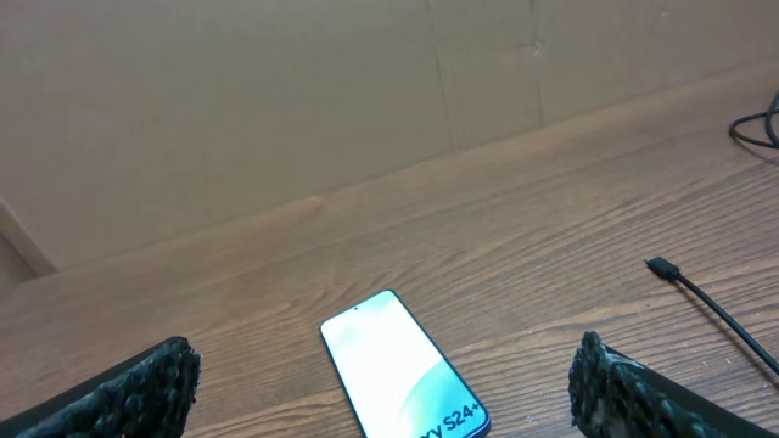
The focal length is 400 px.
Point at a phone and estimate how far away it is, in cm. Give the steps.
Position in the image: (412, 399)
Edges: (352, 405), (444, 357)
Size in pixels = √((444 − 352)² + (405 − 357)²) = 104 px
Real size ≈ 7.2 cm
Depth = focal length × real size ÷ size in pixels = 400 × 7.2 ÷ 104 = 27.7 cm
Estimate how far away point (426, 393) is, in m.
0.265
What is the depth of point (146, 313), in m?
0.461
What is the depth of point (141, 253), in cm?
60.9
